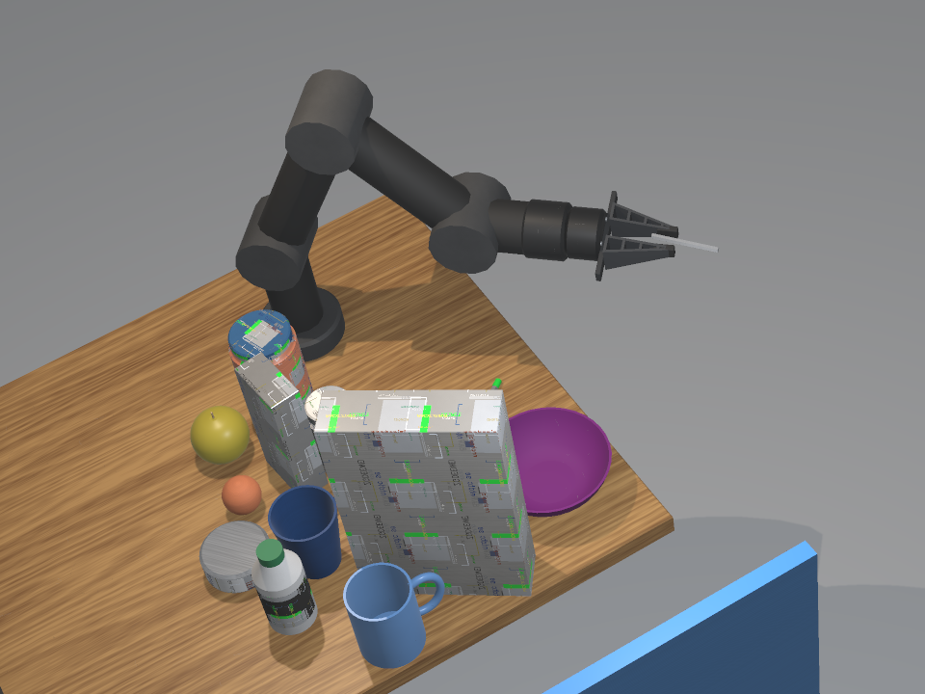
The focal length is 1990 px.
Width-wise, the bottle comes in at 0.06 metres.
The z-distance from the camera to the cup at pixel (x=308, y=528) is 2.34 metres.
A straight line from the driver bit at pixel (x=685, y=243) to the cup at pixel (x=308, y=528) would be 0.55 metres long.
